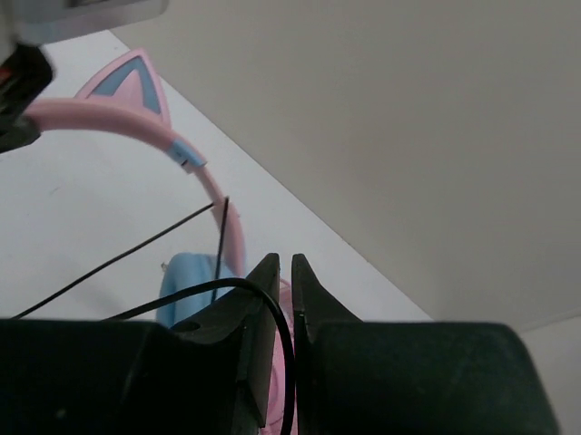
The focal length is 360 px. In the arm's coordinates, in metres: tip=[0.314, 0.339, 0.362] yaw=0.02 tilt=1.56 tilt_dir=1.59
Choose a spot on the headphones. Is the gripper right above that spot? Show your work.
Headphones: at (136, 127)
Where the gripper would land: (107, 402)
Gap right in the picture ≈ -0.074 m (measured parallel to the ground, though from here the point appears right of the landing spot)
Gap up in the picture ≈ 0.091 m
Picture right, in the arm's axes = (cos(yaw), sin(yaw)) = (cos(0.02), sin(0.02)) = (1.000, 0.020)
Picture up, in the arm's axes = (-sin(yaw), cos(yaw)) = (-0.020, 1.000)
Move = gap right × picture right + gap up × picture up = -0.074 × (1.000, 0.020) + 0.091 × (-0.020, 1.000) = (-0.076, 0.090) m
Goal = tip + move = (0.314, 0.339) + (-0.076, 0.090) = (0.238, 0.429) m
Distance to move = √((-0.076)² + 0.090²) = 0.118 m
Lined up (within 0.02 m)? 0.118 ≥ 0.02, so no
